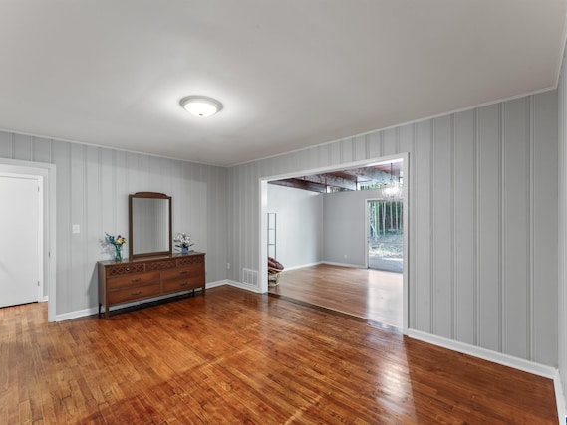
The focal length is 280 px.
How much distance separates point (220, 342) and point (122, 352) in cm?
103

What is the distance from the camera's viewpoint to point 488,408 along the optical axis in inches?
83.4

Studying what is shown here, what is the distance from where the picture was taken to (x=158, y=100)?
258 cm

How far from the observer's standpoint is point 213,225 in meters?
5.72

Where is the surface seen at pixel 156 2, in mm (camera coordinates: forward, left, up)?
(1408, 663, 1096)

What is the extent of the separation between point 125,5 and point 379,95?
6.87 feet

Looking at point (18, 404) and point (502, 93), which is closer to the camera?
point (18, 404)

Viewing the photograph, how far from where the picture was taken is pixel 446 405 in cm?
213

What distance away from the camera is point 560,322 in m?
2.30

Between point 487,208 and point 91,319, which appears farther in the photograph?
point 91,319

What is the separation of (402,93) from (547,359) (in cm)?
270

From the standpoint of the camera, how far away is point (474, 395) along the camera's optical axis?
2262 millimetres

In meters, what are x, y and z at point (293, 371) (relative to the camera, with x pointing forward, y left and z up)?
(2.54, -0.09, -1.47)

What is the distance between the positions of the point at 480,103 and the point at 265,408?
339cm

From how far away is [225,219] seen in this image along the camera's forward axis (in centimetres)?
595

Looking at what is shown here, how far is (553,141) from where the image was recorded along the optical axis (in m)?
2.51

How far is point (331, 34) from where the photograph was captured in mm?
1721

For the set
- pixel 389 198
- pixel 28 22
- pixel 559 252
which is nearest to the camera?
pixel 28 22

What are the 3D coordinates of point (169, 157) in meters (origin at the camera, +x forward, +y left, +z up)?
(5.00, 2.11, 1.01)

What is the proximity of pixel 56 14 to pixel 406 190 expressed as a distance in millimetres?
3435

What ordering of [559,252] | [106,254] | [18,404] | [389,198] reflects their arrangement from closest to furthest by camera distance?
[18,404] < [559,252] < [106,254] < [389,198]

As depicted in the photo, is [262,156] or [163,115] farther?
[262,156]

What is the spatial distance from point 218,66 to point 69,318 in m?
4.03
